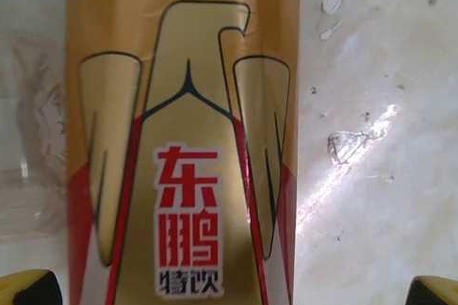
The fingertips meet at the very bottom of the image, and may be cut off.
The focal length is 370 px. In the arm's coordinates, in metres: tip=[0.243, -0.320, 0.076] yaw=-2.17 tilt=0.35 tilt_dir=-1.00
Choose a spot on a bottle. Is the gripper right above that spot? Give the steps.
Bottle: at (181, 164)
Where the gripper would land: (233, 291)
Error right in the image: about -0.013 m
Error up in the image: about 0.033 m
Image right, in the arm's axes = (cos(yaw), sin(yaw)) = (cos(-2.17), sin(-2.17)) = (-0.564, -0.826)
Image up, in the arm's axes = (-sin(yaw), cos(yaw)) = (0.826, -0.564)
Move = error right * image right + error up * image up = -0.013 * (-0.564, -0.826) + 0.033 * (0.826, -0.564) = (0.035, -0.008) m
Target = tip + move = (0.243, -0.320) + (0.035, -0.008) = (0.278, -0.328) m
Distance to move = sqrt(0.035^2 + (-0.008)^2) = 0.036 m
Lined up (within 0.02 m)? 0.036 >= 0.02, so no
